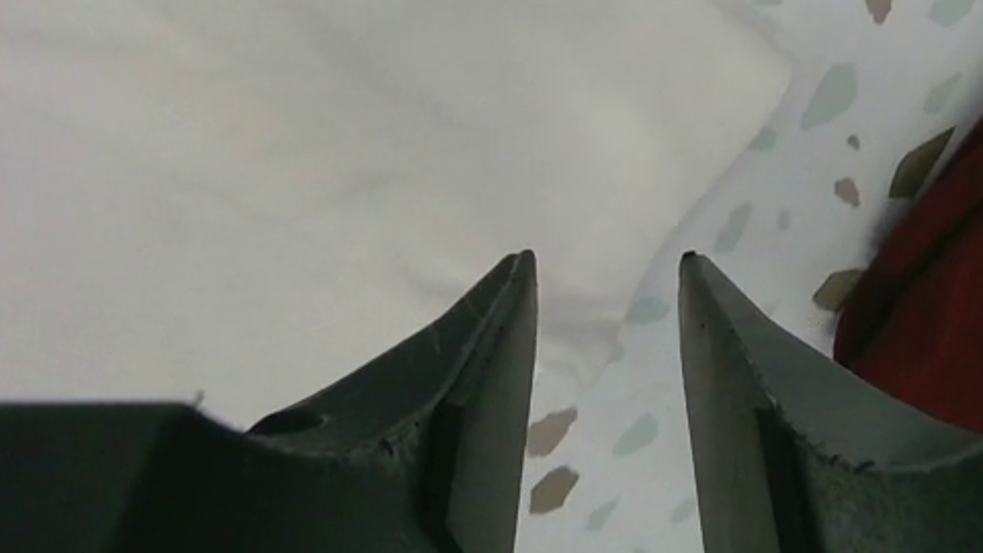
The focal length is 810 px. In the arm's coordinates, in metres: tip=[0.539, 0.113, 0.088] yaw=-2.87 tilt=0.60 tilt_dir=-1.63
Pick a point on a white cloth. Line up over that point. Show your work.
White cloth: at (289, 58)
Spot straight below the gripper: (547, 155)
Offset right in the picture ≈ -0.064 m
Offset up in the picture ≈ 0.029 m
Picture right, in the arm's axes = (cos(yaw), sin(yaw)) = (cos(-2.87), sin(-2.87)) = (-0.963, -0.268)
Picture up, in the arm's axes = (-sin(yaw), cos(yaw)) = (0.268, -0.963)
Move = offset right × picture right + offset up × picture up = -0.064 × (-0.963, -0.268) + 0.029 × (0.268, -0.963) = (0.069, -0.011) m
Target = tip + move = (0.539, 0.113) + (0.069, -0.011) = (0.608, 0.102) m
Length of the move = √(0.069² + (-0.011)²) = 0.070 m
Lined up before the move (within 0.02 m)? 0.070 ≥ 0.02, so no
